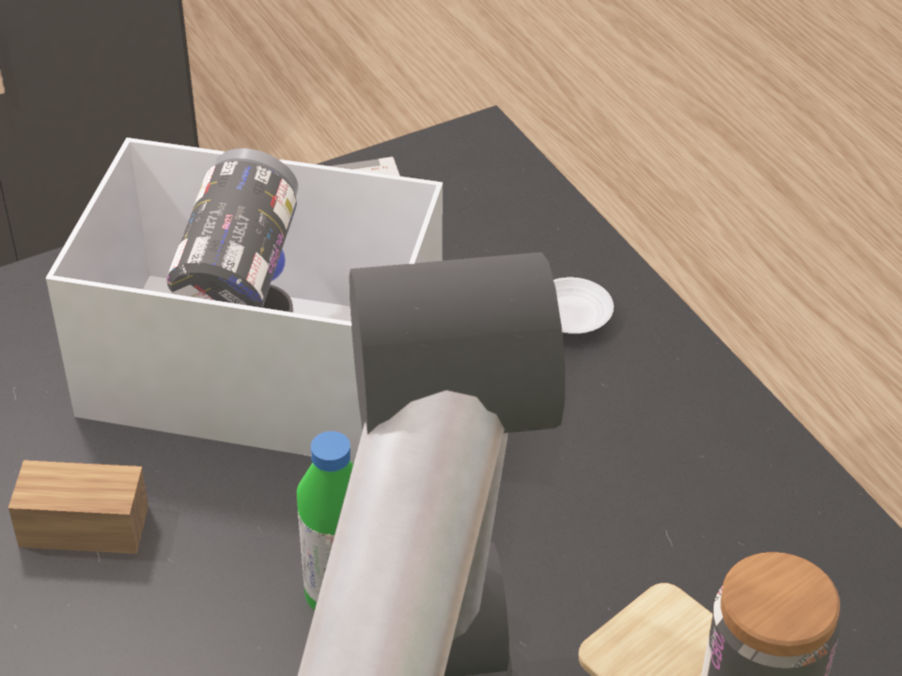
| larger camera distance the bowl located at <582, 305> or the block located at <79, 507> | The bowl. |
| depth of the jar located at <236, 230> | 1.48 metres. |
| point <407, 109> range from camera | 3.32 metres. |
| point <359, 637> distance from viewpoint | 0.89 metres. |
